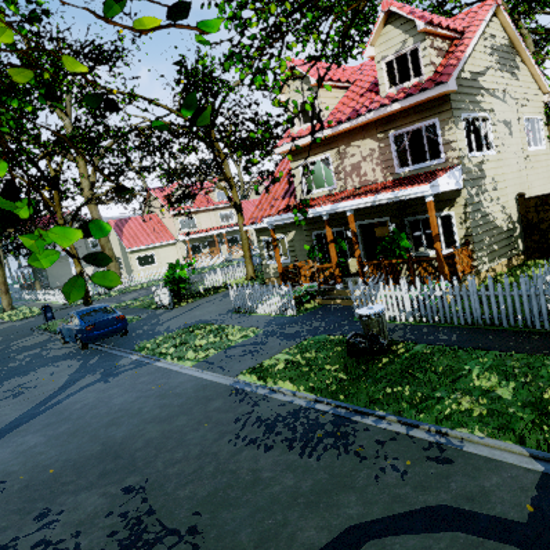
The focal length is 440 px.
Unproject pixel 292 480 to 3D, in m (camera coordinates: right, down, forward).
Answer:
(0.29, 2.77, 6.19)

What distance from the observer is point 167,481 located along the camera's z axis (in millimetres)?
7055

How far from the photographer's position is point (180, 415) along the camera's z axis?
31.3 ft

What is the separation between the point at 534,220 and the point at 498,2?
7.92 m

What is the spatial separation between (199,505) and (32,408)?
8.04 metres

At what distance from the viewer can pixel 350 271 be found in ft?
58.7

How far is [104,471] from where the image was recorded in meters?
7.91

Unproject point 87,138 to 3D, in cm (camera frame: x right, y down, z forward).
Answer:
(-865, -653, 2226)

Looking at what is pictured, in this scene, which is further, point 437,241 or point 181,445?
point 437,241

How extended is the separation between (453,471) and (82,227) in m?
5.29

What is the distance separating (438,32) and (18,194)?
14.8 m

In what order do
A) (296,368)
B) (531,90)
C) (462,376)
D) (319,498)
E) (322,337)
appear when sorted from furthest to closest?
(531,90) → (322,337) → (296,368) → (462,376) → (319,498)

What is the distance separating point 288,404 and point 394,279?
6.72 metres

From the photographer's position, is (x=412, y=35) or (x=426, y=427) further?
(x=412, y=35)

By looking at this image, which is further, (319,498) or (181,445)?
(181,445)

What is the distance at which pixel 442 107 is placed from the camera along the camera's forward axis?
42.5 ft

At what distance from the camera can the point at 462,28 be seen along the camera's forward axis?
1405 centimetres

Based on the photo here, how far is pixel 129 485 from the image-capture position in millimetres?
7245

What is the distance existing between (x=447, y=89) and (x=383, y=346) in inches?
315

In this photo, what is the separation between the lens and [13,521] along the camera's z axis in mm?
7151

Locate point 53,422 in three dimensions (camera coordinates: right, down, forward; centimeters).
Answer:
(-484, 326, 1102)

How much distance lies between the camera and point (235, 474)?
22.1 feet

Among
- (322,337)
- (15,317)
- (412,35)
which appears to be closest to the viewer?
(322,337)
